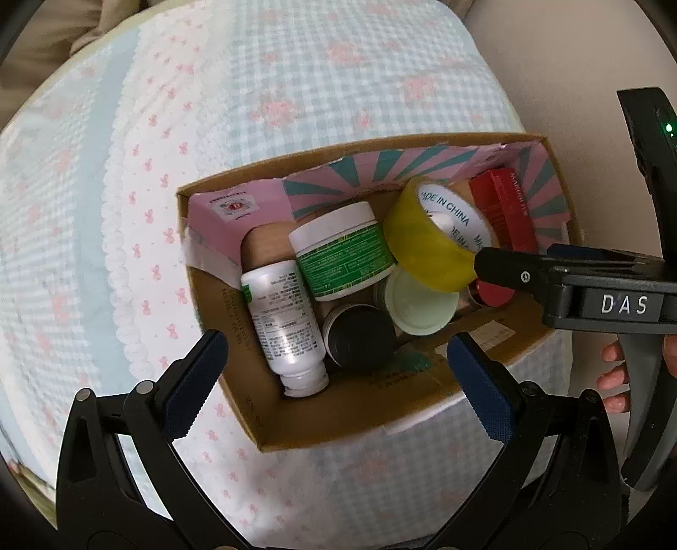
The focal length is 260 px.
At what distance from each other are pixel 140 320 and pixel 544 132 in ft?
2.468

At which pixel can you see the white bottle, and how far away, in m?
(284,322), 0.179 m

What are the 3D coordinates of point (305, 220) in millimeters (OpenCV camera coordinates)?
(-30, -36, 230)

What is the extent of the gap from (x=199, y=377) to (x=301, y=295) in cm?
11.2

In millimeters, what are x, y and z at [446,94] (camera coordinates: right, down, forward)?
(136, -212, 262)

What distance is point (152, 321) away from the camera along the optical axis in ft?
0.689

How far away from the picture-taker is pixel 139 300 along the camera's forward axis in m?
0.210

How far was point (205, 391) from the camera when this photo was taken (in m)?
0.085

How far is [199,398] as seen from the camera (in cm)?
8.0

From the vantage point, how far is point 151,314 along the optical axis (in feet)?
0.690

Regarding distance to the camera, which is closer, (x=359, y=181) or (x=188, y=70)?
(x=359, y=181)

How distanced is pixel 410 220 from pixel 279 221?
0.369 ft

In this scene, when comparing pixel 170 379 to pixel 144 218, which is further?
pixel 144 218

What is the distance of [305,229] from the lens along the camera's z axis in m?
0.175

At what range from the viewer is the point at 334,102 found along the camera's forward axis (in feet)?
0.803

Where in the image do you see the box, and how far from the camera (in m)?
(339, 427), 0.140 m

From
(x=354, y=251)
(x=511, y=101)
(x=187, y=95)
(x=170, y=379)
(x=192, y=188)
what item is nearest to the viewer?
(x=170, y=379)

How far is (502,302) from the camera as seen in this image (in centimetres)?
21.2

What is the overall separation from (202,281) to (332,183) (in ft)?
0.369
